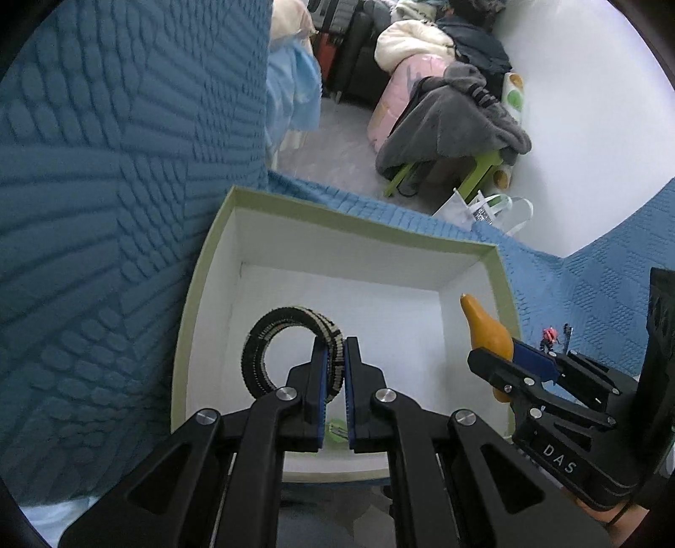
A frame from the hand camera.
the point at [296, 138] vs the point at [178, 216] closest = the point at [178, 216]
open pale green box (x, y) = [337, 219]
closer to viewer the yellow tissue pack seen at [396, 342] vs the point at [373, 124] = no yellow tissue pack in this image
